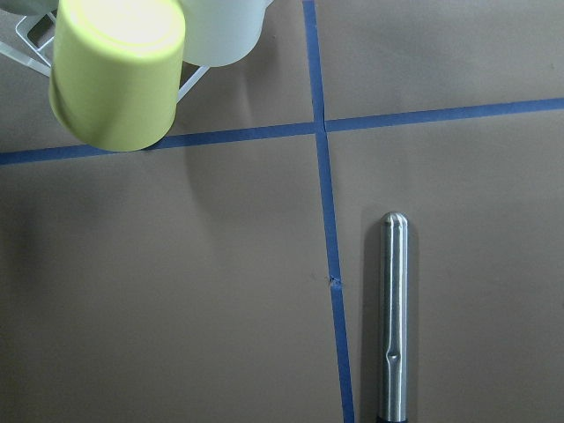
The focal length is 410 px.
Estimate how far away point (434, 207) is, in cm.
35.3
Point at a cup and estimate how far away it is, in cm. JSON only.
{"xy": [115, 81], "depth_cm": 20.2}
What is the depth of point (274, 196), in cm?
34.9
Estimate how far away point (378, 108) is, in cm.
34.8
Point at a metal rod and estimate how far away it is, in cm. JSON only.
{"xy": [392, 410], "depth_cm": 33.9}
